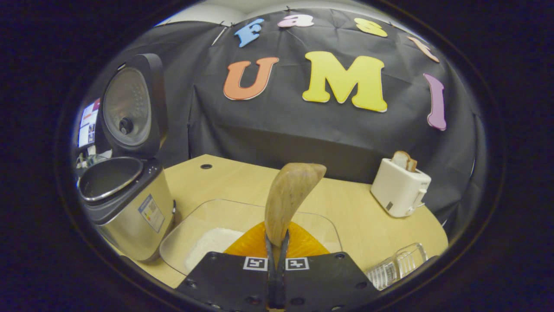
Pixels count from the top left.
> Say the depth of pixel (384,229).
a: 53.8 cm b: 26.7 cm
b
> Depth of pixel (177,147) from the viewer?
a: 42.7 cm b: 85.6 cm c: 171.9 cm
b
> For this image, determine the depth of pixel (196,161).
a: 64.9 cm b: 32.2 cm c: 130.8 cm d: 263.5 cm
a
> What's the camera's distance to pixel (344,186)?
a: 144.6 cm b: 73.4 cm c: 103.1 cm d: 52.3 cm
d
